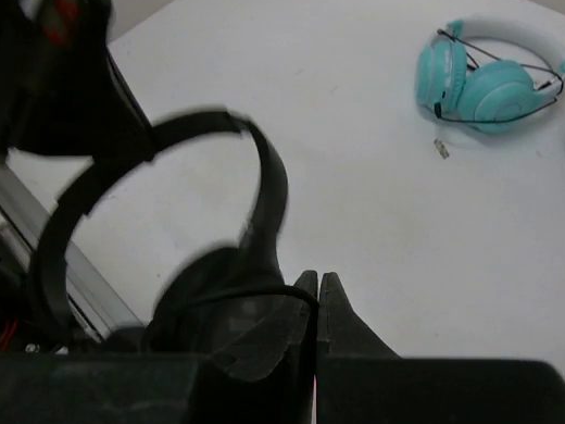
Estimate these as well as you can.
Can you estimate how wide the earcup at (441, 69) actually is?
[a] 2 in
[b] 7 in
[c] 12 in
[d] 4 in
a
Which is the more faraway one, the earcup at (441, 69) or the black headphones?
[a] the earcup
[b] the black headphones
a
